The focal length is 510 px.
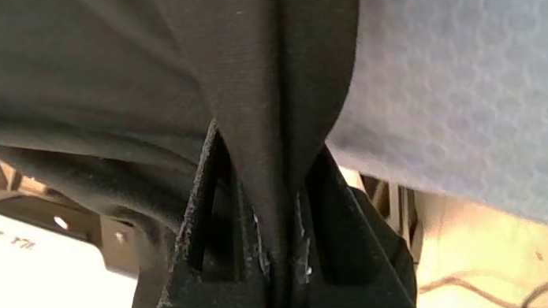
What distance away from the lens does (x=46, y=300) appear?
0.452 meters

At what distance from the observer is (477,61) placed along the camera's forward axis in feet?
0.505

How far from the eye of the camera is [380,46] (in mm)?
165

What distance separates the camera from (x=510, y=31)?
144 millimetres

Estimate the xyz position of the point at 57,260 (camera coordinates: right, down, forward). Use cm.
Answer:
(-20.7, 10.1, 47.2)

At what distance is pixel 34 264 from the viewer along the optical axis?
1.547 feet

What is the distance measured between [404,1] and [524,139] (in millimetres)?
57

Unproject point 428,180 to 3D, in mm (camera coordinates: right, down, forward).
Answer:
(54, 9, 190)

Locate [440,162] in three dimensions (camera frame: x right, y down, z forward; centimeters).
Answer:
(5.6, 0.3, 18.2)

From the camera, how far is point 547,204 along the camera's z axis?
0.574ft

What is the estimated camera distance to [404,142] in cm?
18.4

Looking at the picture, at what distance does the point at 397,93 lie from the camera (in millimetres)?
173

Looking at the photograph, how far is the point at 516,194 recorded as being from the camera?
178mm
